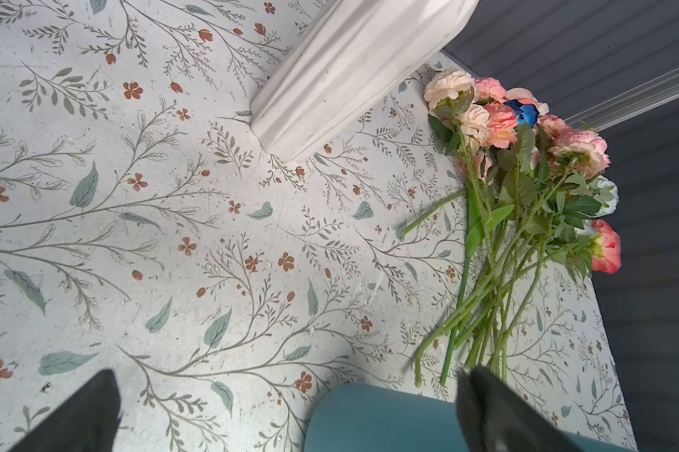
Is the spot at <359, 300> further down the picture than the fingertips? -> No.
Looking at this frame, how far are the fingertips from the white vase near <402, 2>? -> Approx. 206 mm.
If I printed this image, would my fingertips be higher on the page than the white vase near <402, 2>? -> No.
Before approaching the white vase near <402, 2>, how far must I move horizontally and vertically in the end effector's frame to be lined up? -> 71 mm right and 87 mm up.
